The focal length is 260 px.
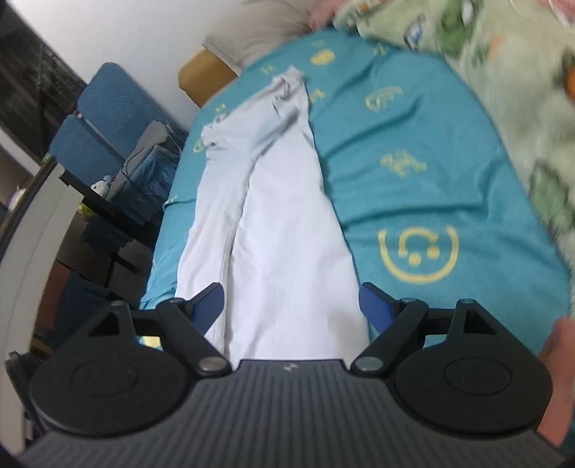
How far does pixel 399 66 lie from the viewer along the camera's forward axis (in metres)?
0.433

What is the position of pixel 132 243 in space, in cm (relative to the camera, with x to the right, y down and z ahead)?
(-109.6, 15.9, 159.9)

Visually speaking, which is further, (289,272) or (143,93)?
(143,93)

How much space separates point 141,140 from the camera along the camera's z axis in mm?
1192

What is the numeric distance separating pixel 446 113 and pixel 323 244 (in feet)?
0.851

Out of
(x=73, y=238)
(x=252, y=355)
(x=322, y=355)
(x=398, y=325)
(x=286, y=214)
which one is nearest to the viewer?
(x=398, y=325)

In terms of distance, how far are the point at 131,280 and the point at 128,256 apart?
19.4 centimetres

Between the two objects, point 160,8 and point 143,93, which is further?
point 143,93

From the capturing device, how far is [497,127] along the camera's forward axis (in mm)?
225

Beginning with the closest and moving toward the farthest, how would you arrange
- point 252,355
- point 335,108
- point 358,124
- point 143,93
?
point 252,355 → point 358,124 → point 335,108 → point 143,93

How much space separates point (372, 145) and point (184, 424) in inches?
14.36

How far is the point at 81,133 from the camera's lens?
112.4cm

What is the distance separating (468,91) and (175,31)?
4.032ft

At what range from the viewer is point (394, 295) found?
0.710 ft

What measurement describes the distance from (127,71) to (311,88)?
1.118 meters

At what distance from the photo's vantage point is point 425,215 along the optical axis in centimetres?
24.3

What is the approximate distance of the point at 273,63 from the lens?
77.9 centimetres

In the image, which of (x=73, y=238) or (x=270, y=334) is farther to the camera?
(x=73, y=238)

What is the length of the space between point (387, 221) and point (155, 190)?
1.075 meters

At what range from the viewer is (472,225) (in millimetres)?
211

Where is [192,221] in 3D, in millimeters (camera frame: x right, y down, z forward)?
(-186, 1, 479)

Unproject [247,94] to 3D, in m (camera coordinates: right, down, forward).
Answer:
(-0.133, -0.381, 0.738)

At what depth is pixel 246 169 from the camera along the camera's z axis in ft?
1.397
